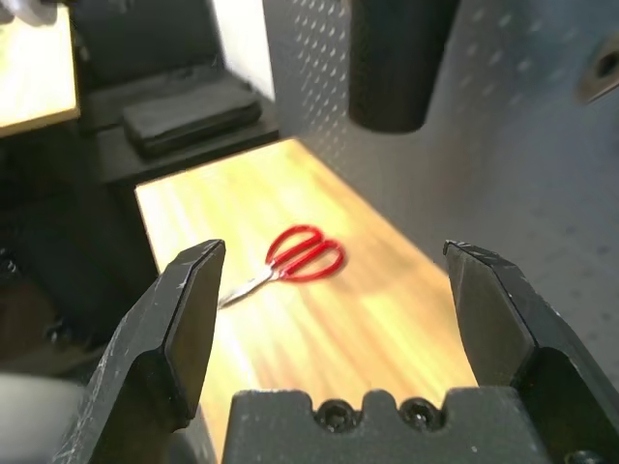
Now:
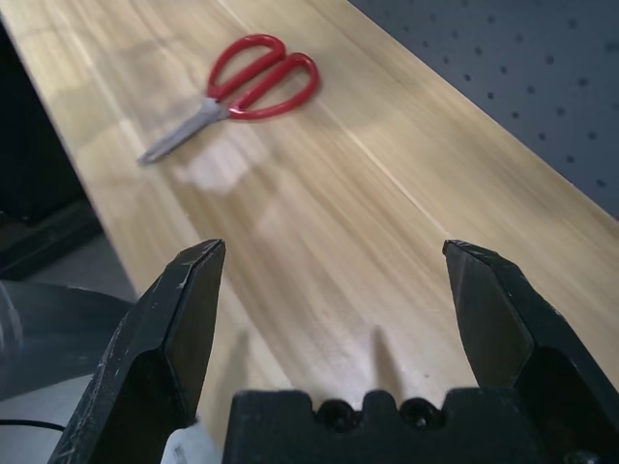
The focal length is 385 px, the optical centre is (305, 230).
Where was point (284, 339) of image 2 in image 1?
hidden
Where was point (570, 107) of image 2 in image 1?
hidden
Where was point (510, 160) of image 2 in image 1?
hidden
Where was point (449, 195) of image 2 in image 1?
[433, 348]
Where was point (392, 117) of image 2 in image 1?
[394, 288]
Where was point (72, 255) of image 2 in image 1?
hidden
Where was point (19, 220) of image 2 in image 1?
[84, 347]
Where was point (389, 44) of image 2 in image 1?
[396, 236]
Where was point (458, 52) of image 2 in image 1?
[440, 247]
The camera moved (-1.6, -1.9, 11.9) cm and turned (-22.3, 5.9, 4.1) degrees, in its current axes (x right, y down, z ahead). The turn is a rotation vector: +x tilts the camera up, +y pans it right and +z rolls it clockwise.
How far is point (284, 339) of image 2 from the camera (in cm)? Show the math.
Match in image 1: hidden, so can't triangulate
Estimated depth ≈ 23.1 cm
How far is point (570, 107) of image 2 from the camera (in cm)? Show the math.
Match in image 1: hidden, so can't triangulate
Estimated depth ≈ 24.0 cm
